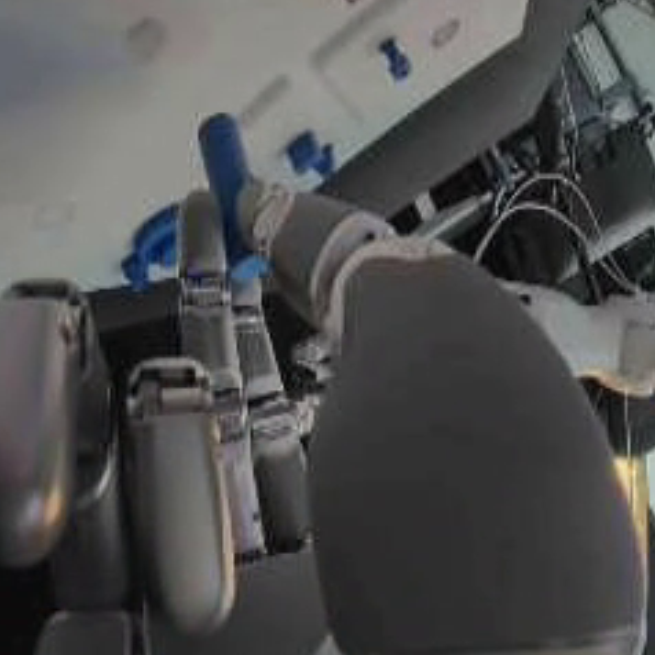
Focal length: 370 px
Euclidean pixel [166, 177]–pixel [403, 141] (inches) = 11.0
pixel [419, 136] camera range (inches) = 15.9
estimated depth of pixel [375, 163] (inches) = 16.4
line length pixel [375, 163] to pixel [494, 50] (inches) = 6.8
